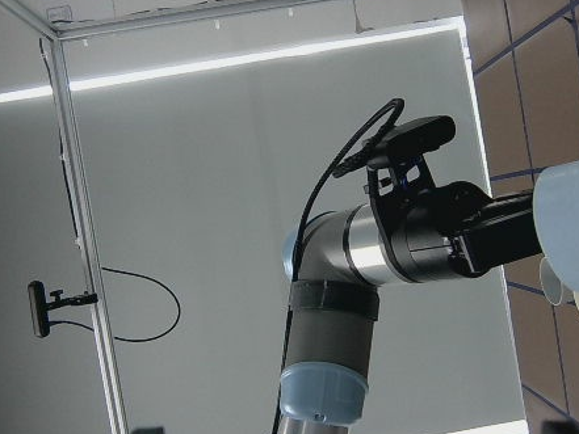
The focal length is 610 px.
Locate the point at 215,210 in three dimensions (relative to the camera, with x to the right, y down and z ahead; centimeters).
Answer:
(-25.6, -2.3, 213.4)

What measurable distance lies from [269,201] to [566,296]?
131.5cm

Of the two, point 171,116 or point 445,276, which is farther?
point 171,116

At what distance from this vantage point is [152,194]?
2141 mm

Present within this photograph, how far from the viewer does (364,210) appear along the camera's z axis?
20.75 inches

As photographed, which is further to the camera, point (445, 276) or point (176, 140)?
point (176, 140)

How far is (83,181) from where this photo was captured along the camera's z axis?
53.79 inches

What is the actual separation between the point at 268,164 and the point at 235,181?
12.9 centimetres

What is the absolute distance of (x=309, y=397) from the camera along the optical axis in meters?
0.52

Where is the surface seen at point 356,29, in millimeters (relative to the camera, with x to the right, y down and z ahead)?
(233, -653, 2118)

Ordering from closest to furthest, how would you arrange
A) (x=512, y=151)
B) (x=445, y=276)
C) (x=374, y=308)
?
(x=445, y=276) < (x=374, y=308) < (x=512, y=151)

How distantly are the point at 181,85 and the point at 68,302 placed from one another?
1.04 m

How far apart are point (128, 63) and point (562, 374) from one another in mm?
1700

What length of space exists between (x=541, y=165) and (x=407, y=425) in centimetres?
126.8

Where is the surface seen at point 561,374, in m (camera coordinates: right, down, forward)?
(0.519, 0.301, 1.150)

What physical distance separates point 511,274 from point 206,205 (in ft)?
3.73

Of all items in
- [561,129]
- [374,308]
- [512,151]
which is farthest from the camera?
[512,151]

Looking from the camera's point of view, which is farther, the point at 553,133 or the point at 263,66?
the point at 263,66

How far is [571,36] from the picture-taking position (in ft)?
2.95

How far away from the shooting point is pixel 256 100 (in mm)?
2139

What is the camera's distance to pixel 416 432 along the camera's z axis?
81.30 inches

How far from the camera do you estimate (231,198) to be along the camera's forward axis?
7.001 feet

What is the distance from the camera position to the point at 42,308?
1.32m
